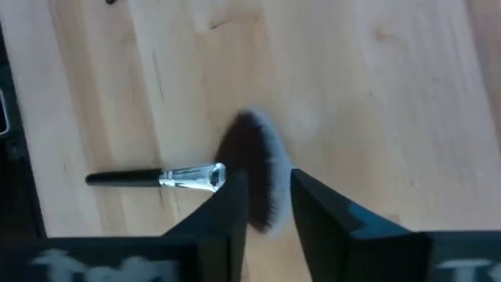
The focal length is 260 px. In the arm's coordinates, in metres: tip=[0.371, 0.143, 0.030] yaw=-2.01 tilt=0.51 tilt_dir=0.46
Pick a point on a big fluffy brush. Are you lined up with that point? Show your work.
Big fluffy brush: at (251, 153)
Spot straight below the gripper: (294, 169)
Offset right in the picture ≈ -0.025 m
Offset up in the picture ≈ 0.008 m
Picture right, in the arm's axes = (cos(yaw), sin(yaw)) = (cos(-2.01), sin(-2.01)) = (-0.425, -0.905)
Picture up, in the arm's axes = (-sin(yaw), cos(yaw)) = (0.905, -0.425)
Move = offset right × picture right + offset up × picture up = -0.025 × (-0.425, -0.905) + 0.008 × (0.905, -0.425) = (0.018, 0.019) m
Target = tip + move = (0.371, 0.143) + (0.018, 0.019) = (0.389, 0.162) m
Length of the move = √(0.018² + 0.019²) = 0.026 m
Lined up (within 0.02 m)? 0.026 ≥ 0.02, so no
